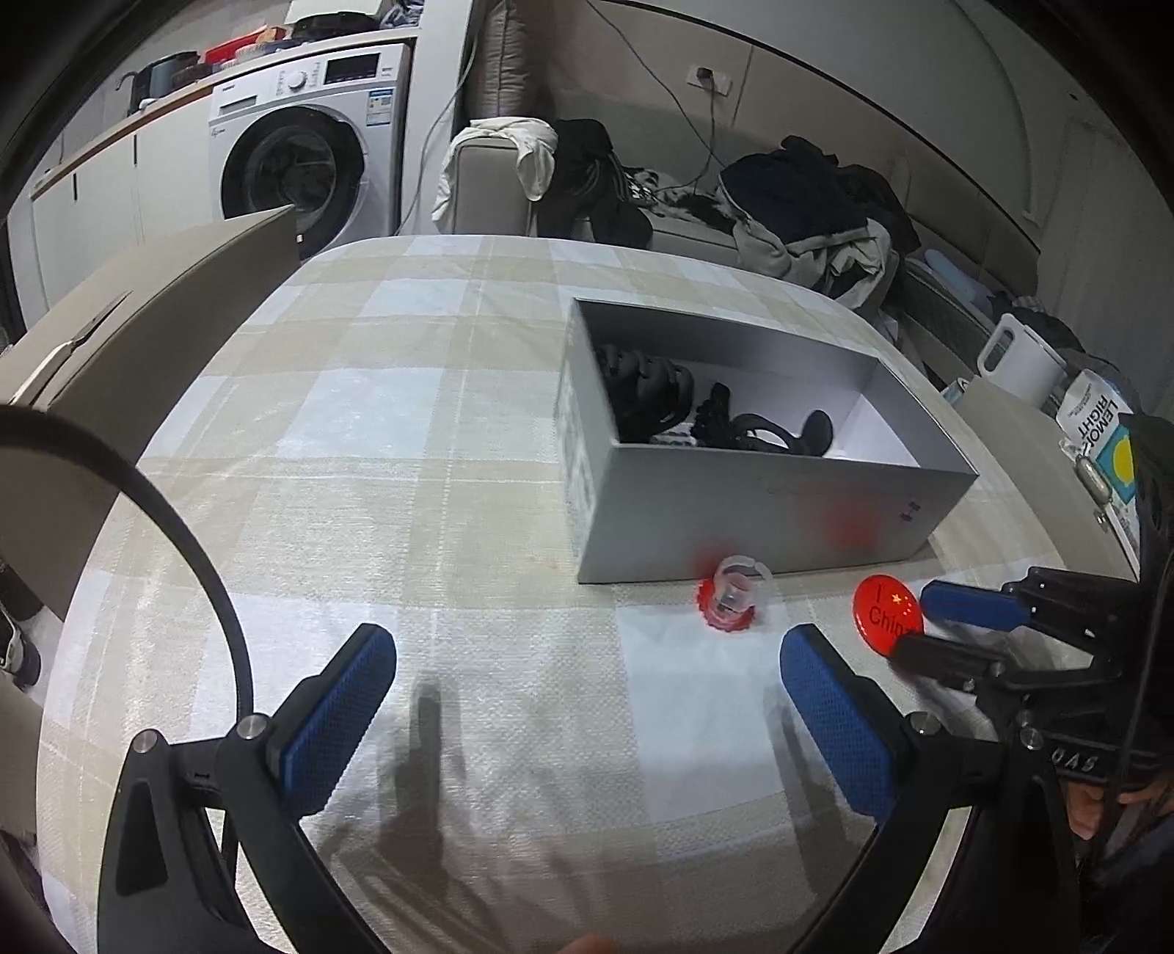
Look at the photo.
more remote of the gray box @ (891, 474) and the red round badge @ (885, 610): The red round badge.
